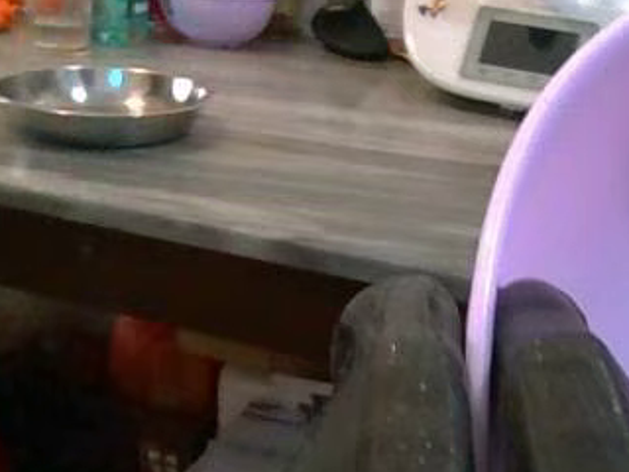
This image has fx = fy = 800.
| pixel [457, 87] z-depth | 77.1 cm |
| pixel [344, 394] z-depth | 7.1 cm |
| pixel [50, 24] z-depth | 84.0 cm |
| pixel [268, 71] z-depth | 86.1 cm |
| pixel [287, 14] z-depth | 105.5 cm |
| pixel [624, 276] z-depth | 12.2 cm |
